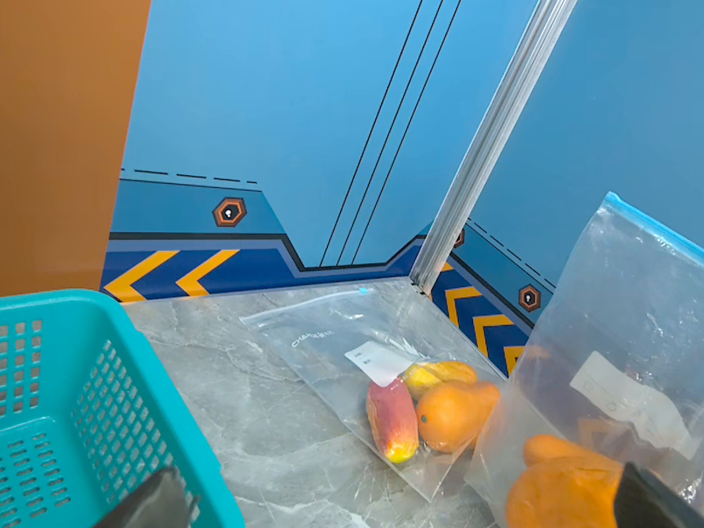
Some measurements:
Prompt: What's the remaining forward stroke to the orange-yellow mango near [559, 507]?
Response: 185 mm

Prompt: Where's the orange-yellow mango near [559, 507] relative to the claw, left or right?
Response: right

